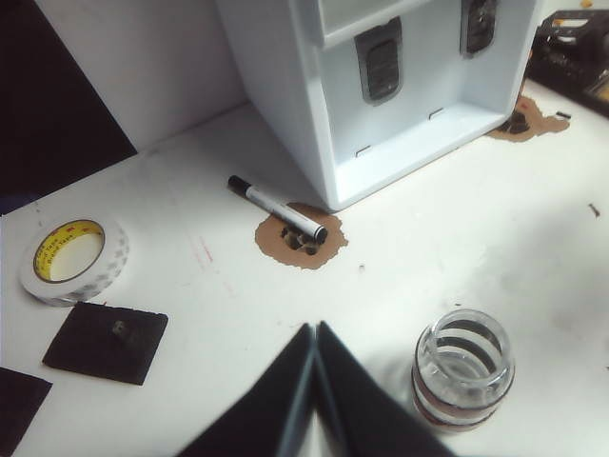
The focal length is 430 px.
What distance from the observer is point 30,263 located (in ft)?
1.607

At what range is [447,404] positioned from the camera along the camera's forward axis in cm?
27.2

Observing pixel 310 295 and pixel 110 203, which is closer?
pixel 310 295

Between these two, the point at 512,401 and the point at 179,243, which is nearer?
the point at 512,401

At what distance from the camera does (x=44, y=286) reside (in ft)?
1.539

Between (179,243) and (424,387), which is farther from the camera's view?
(179,243)

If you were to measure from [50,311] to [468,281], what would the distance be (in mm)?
443

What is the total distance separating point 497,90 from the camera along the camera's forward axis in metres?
0.482

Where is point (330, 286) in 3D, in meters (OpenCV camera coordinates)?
(0.018, 0.057, 0.434)

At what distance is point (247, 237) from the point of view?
0.486m

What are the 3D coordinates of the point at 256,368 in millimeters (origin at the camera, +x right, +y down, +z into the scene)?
(-52, 129, 402)

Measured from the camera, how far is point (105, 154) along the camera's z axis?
1.944ft

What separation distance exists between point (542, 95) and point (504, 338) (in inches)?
15.31

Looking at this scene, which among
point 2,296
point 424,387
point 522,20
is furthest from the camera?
point 2,296

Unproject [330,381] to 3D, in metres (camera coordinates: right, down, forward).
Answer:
(0.003, 0.026, 0.075)

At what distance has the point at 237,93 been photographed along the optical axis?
60.3cm

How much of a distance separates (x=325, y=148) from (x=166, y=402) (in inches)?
10.90

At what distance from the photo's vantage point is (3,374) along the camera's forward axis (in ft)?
1.425

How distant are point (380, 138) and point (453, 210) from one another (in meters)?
0.118

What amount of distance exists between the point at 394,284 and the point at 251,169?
0.235 m

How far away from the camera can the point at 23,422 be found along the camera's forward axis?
0.406 meters

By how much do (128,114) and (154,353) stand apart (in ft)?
1.027

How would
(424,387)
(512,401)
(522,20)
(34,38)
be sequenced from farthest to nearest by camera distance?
(34,38) > (522,20) > (512,401) > (424,387)
